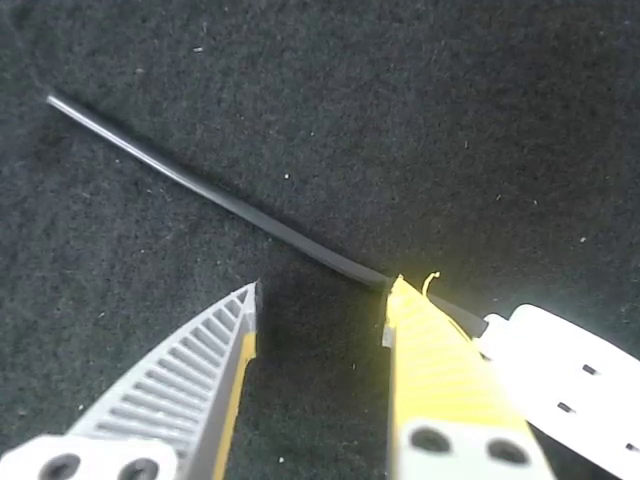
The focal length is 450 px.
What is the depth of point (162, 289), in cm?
12.5
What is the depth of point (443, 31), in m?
0.126
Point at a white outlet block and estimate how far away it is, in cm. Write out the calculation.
Location: (570, 384)
Endpoints: (542, 431), (599, 337)
Apparent size = √((599 − 542)² + (431 − 337)²) = 110 px
Physical size ≈ 2.9 cm
Depth = focal length × physical size ÷ apparent size = 450 × 2.9 ÷ 110 = 11.9 cm
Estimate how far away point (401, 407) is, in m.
0.080
